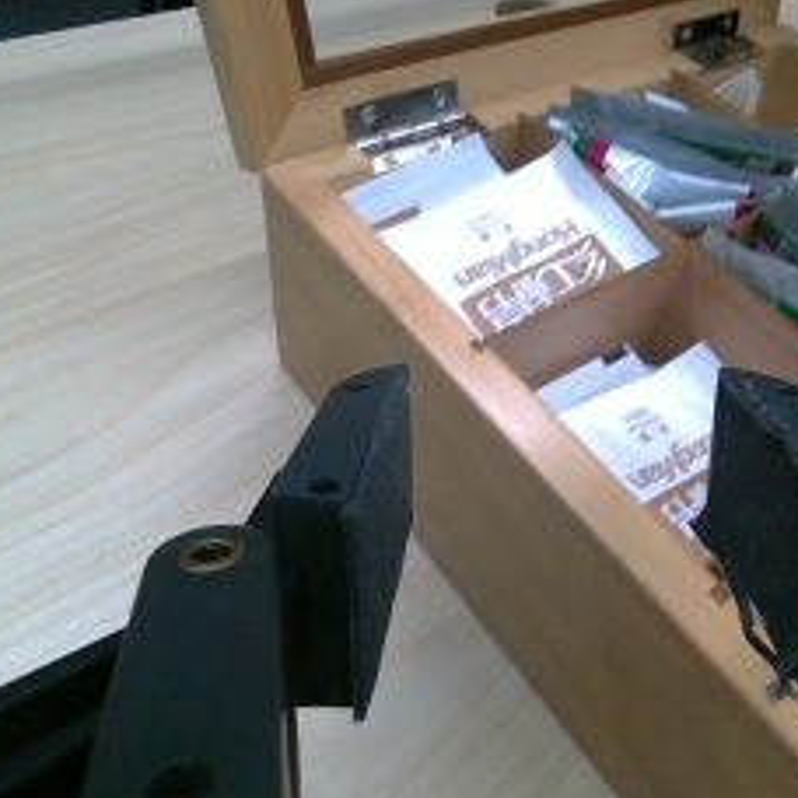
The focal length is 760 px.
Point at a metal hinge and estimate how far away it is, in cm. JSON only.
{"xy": [404, 124], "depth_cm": 21.5}
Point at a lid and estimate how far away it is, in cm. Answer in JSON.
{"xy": [523, 36], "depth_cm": 23.3}
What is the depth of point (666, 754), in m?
0.150
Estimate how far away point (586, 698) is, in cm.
16.9
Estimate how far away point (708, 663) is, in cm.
12.6
